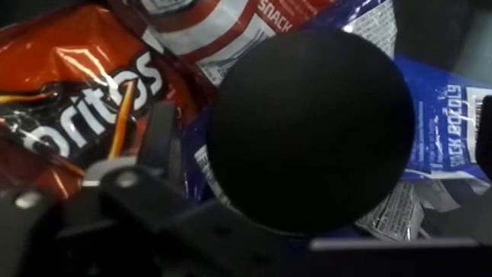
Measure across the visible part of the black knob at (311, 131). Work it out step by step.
True size ~ 5.6 cm
Opposite edges: (206, 131), (414, 131)
Size in pixels = 414 - 206 = 208 px
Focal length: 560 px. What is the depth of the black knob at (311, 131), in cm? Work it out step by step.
Distance from the camera = focal length * true size / size in pixels = 560 * 5.6 / 208 = 15.1 cm
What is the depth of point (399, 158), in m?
0.15
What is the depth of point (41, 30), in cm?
20.3
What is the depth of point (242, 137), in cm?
14.7
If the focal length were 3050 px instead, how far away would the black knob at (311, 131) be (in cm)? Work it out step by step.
Distance from the camera = focal length * true size / size in pixels = 3050 * 5.6 / 208 = 82.1 cm
